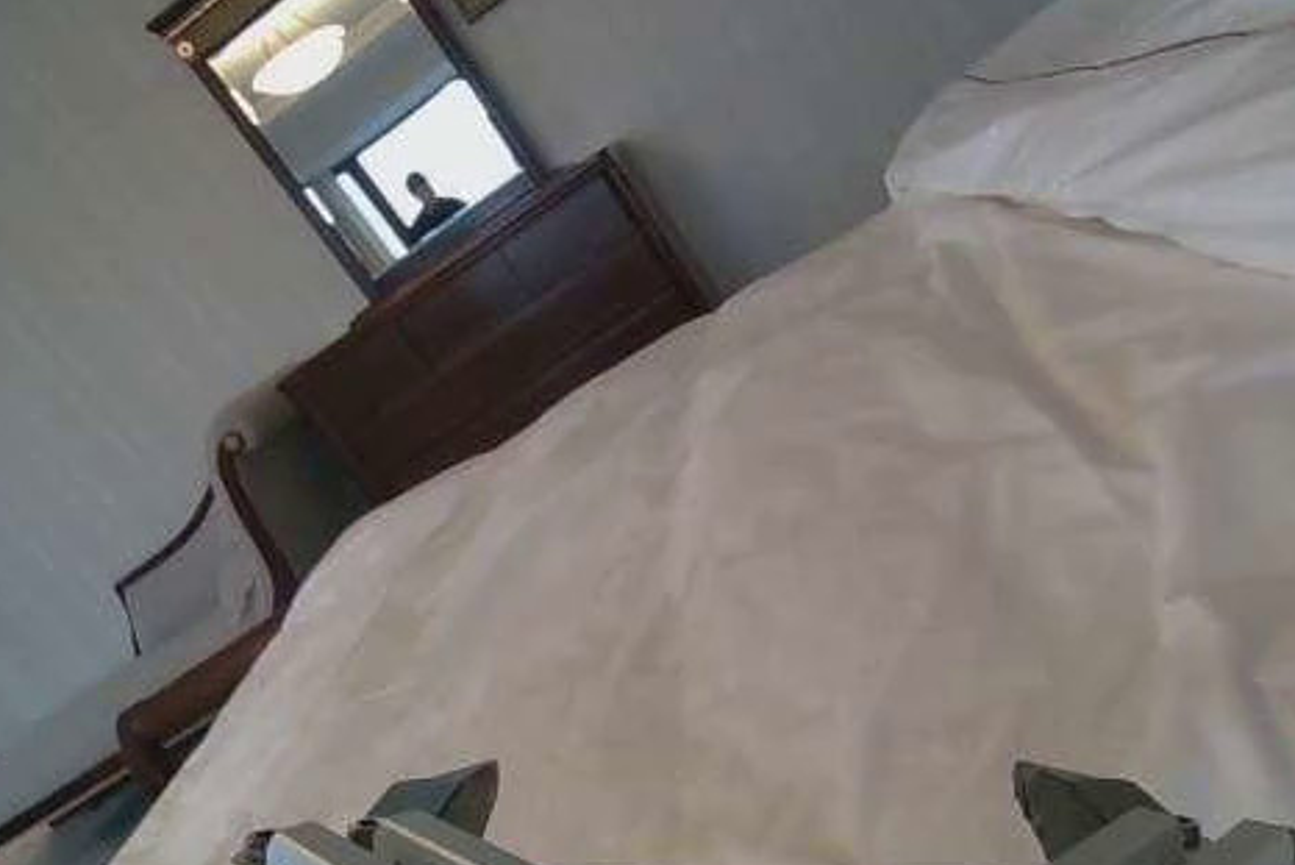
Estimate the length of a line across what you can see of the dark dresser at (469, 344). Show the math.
Real size ≈ 115.8 cm
Edge pixels: (326, 437), (661, 221)
Size in pixels = √((661 − 326)² + (437 − 221)²) = 399 px
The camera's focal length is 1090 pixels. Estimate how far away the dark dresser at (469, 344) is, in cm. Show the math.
Depth = focal length × real size / size in pixels = 1090 × 115.8 / 399 = 316.3 cm
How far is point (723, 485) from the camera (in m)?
0.82
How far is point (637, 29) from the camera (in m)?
3.21
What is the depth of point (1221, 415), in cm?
50.6
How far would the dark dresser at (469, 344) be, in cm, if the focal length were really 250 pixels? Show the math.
Depth = focal length × real size / size in pixels = 250 × 115.8 / 399 = 72.6 cm
